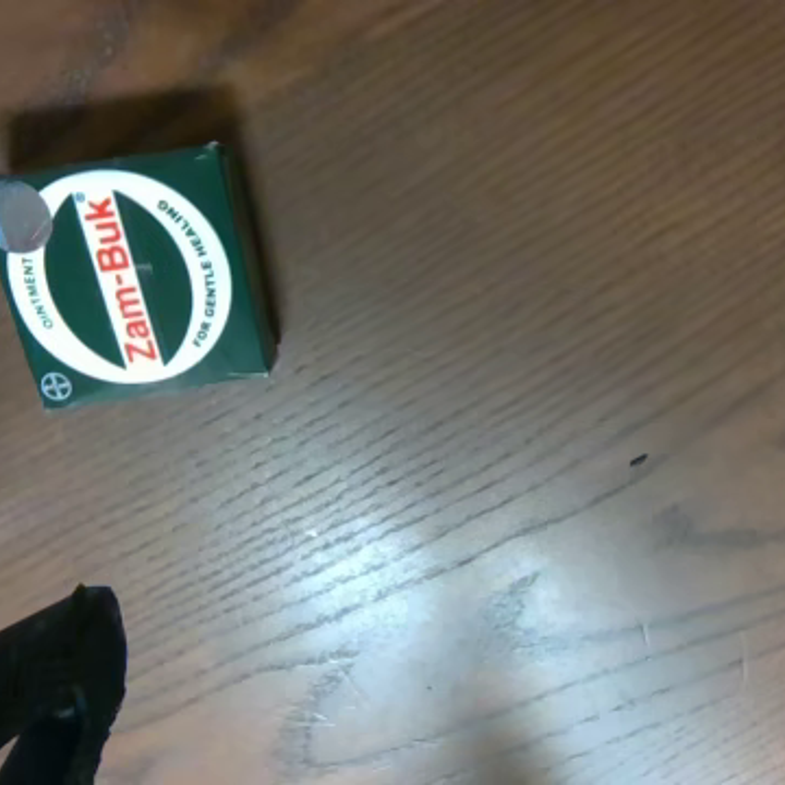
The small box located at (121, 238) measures 6 cm across.
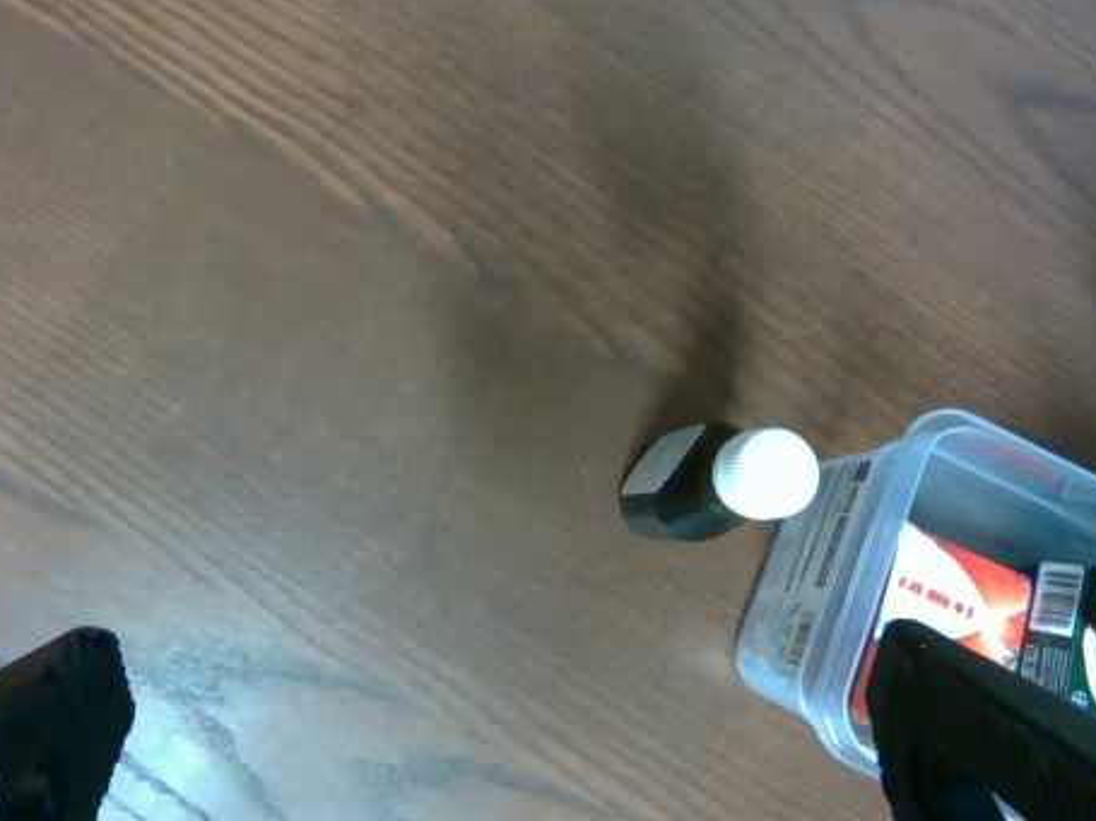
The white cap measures 3 cm across.
